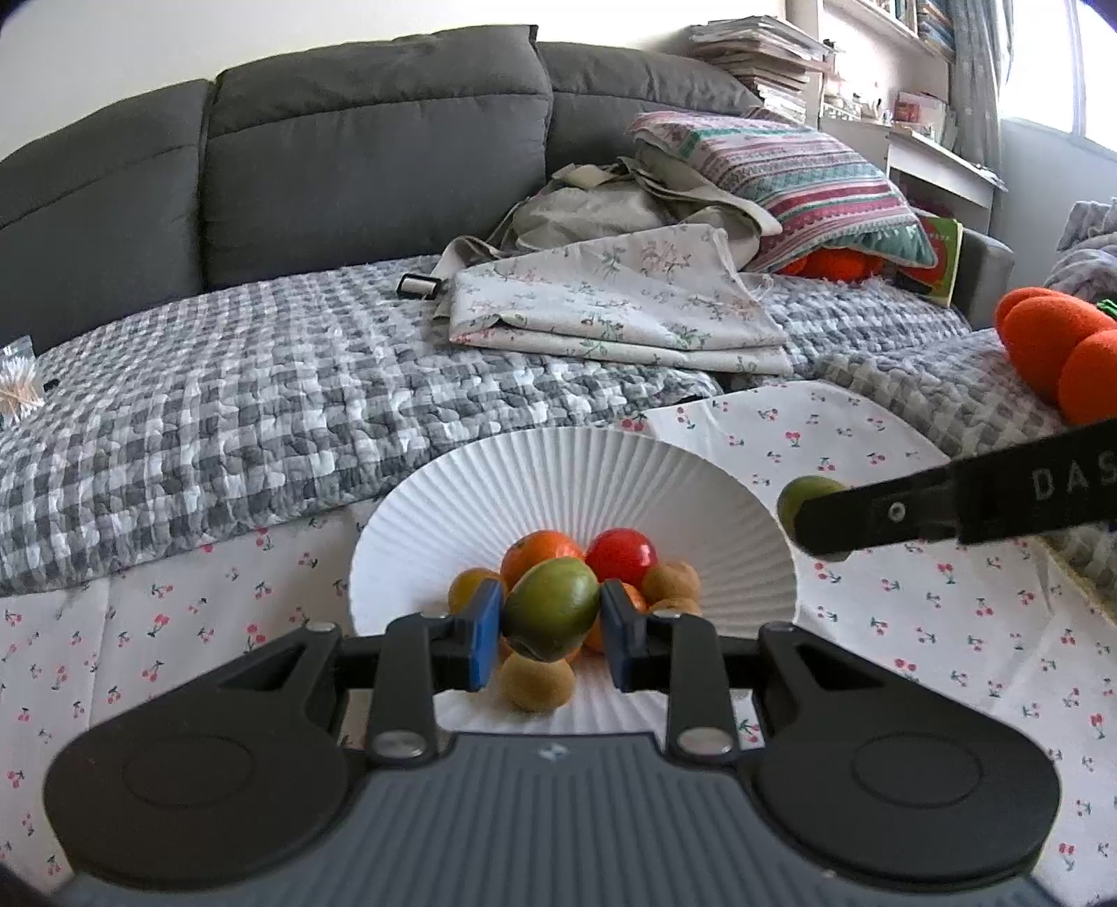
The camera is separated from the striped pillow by 0.53 meters.
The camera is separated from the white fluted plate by 0.31 meters.
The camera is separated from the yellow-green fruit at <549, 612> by 0.14 meters.
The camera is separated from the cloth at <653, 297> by 0.50 meters.
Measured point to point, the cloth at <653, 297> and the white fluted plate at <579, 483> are 0.28 meters apart.
